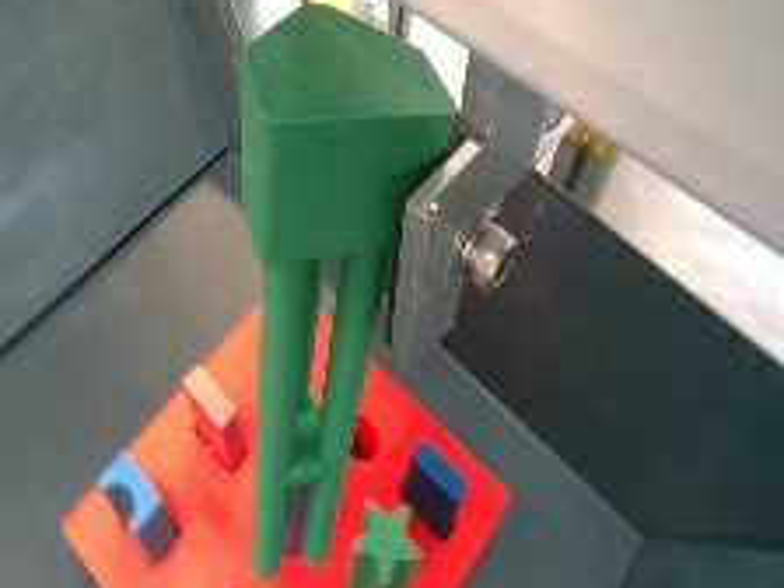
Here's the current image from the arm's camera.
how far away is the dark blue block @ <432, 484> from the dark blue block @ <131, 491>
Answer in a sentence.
The segment joining the dark blue block @ <131, 491> and the dark blue block @ <432, 484> has a length of 19.3 cm.
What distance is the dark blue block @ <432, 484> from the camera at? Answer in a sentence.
The distance from the camera to the dark blue block @ <432, 484> is 35.4 cm.
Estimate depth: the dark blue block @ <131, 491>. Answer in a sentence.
The z-distance from the camera to the dark blue block @ <131, 491> is 34.9 cm.
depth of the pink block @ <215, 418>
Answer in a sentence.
Looking through the camera, the pink block @ <215, 418> is about 36.2 cm away.
